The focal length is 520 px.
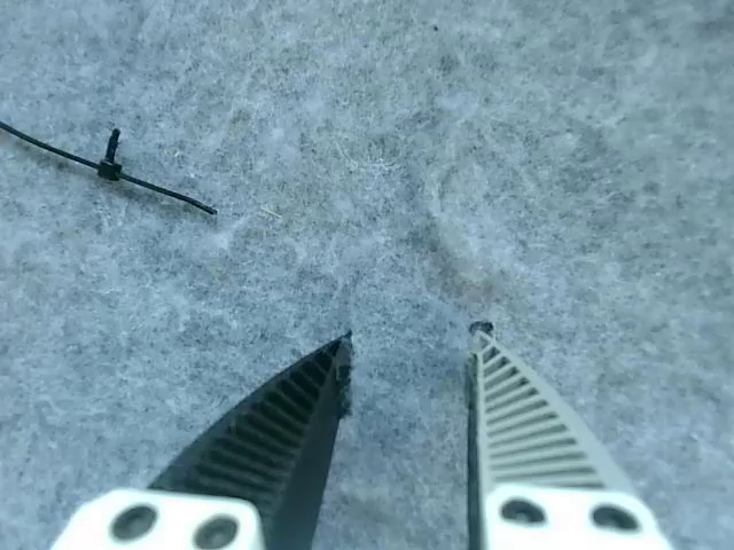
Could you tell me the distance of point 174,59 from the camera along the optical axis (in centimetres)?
16.7

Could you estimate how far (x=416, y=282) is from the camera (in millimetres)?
151

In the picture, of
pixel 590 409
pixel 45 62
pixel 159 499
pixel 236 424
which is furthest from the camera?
pixel 45 62

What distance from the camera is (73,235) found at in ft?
0.547

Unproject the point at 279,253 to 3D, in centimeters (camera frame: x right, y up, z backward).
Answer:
(-2.6, 0.6, -15.7)

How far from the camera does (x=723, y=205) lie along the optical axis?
14.3 centimetres

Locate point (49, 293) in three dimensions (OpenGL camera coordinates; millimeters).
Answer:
(-101, -7, -166)

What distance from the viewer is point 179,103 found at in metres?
0.165

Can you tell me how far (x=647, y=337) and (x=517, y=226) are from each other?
0.046 metres

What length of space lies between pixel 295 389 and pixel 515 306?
7.1 centimetres

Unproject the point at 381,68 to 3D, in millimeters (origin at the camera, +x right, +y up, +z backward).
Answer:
(5, 62, -158)

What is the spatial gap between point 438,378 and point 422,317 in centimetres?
1.8

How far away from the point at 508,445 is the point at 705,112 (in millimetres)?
115

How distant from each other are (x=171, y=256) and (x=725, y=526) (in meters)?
0.174

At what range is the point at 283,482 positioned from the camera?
0.089 meters

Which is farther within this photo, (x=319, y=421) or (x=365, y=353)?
(x=365, y=353)

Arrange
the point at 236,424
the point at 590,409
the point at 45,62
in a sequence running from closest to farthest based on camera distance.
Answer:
the point at 236,424, the point at 590,409, the point at 45,62

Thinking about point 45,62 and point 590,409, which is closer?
point 590,409

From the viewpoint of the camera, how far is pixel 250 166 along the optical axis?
16.1 cm

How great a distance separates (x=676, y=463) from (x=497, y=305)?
0.207 feet

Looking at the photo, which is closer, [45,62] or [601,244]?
[601,244]

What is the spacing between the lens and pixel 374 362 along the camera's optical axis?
0.151 metres

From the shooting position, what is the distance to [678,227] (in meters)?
0.144
